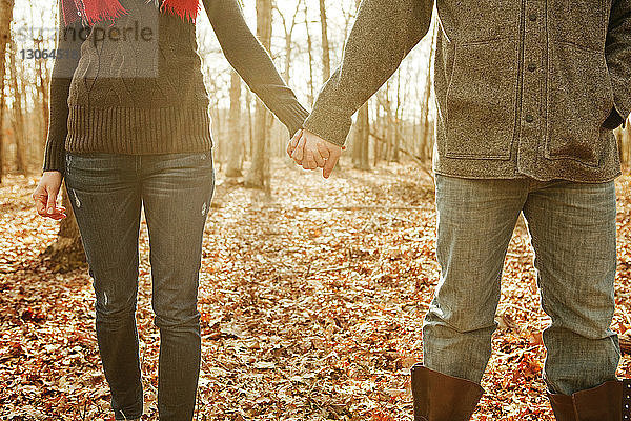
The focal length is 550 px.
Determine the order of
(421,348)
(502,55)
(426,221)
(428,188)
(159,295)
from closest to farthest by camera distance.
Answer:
(502,55)
(159,295)
(421,348)
(426,221)
(428,188)

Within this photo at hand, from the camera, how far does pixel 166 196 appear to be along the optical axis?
83.5 inches

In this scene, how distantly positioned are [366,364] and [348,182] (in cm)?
1480

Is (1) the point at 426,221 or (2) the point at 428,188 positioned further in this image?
(2) the point at 428,188

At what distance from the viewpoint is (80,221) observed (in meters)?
2.27

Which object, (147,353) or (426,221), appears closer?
(147,353)

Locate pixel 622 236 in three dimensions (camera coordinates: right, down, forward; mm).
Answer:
(4122, 346, 7453)

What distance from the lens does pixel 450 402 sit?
198 cm

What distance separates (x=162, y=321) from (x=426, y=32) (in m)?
1.52

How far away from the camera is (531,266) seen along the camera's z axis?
19.6 feet

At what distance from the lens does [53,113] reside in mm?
2336

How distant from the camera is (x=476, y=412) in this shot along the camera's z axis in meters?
2.95

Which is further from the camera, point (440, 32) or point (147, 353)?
point (147, 353)

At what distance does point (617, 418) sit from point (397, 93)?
117 feet

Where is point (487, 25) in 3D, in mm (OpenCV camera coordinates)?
(562, -603, 1811)

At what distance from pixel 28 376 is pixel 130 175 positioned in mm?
2043

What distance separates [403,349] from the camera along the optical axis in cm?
387

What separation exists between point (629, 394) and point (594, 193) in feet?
2.28

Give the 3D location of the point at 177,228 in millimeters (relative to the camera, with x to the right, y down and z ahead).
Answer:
(-533, 71, 2137)

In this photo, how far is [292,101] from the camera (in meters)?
2.32

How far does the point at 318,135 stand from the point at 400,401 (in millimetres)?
1793

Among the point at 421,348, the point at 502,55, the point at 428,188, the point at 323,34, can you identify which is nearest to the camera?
the point at 502,55

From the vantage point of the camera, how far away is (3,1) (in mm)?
4699
